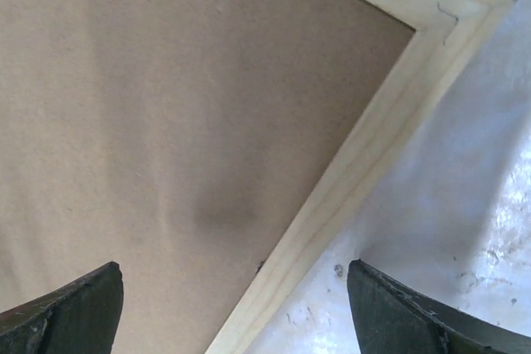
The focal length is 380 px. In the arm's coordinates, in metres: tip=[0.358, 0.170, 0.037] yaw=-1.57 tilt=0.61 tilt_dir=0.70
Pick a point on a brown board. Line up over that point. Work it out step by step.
Brown board: pixel (102, 130)
Going straight down, the gripper lands at: (251, 249)
Offset right in the picture ≈ -0.071 m
Offset up in the picture ≈ 0.045 m
Picture right, in the arm's axes = (cos(yaw), sin(yaw)) = (cos(-1.57), sin(-1.57)) = (0.001, -1.000)
Picture up, in the arm's axes = (-sin(yaw), cos(yaw)) = (1.000, 0.001)
Move = offset right · picture right + offset up · picture up = -0.071 · (0.001, -1.000) + 0.045 · (1.000, 0.001) = (0.045, 0.071) m
Goal = tip + move = (0.358, 0.170) + (0.045, 0.071) = (0.403, 0.241) m
Length of the move = √(0.045² + 0.071²) = 0.084 m
Lined up already (within 0.02 m)? 0.084 ≥ 0.02, so no
